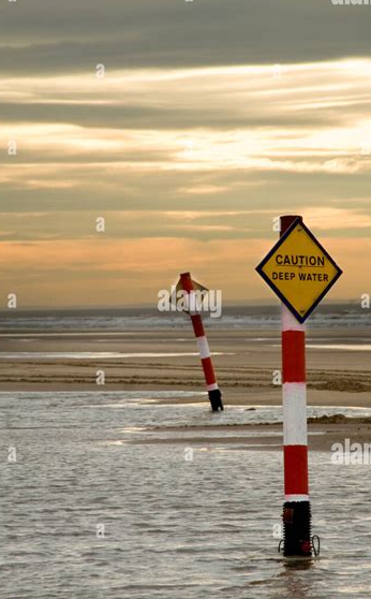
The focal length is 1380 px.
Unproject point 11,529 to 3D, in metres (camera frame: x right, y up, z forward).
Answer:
(-1.40, -1.85, 11.10)

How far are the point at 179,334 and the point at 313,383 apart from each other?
46.6 meters

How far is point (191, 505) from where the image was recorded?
12339 millimetres

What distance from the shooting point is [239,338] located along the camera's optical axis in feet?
223

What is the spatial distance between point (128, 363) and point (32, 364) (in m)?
3.05

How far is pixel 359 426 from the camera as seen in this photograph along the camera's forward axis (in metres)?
19.8

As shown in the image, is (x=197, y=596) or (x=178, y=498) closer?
(x=197, y=596)

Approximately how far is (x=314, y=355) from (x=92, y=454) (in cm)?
2951

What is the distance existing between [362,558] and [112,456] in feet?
22.2

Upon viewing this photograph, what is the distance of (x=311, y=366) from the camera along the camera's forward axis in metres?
38.6

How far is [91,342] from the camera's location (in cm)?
6405

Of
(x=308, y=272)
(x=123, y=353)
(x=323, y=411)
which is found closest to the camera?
(x=308, y=272)

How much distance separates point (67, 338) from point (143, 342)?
11077mm

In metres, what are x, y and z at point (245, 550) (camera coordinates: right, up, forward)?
(0.44, -1.86, 10.23)

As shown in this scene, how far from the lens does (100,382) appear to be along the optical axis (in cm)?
3155

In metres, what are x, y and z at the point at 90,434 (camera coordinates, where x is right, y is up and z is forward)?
(-1.32, -1.88, 19.25)

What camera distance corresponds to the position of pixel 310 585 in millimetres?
9030

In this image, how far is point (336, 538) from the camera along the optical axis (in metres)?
10.7

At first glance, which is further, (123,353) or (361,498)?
(123,353)

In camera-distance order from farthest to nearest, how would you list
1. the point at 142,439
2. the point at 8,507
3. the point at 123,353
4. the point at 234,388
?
the point at 123,353, the point at 234,388, the point at 142,439, the point at 8,507

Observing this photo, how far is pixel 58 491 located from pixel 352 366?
84.3ft

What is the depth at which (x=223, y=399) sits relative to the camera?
26.0 meters

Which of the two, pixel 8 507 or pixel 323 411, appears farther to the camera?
pixel 323 411
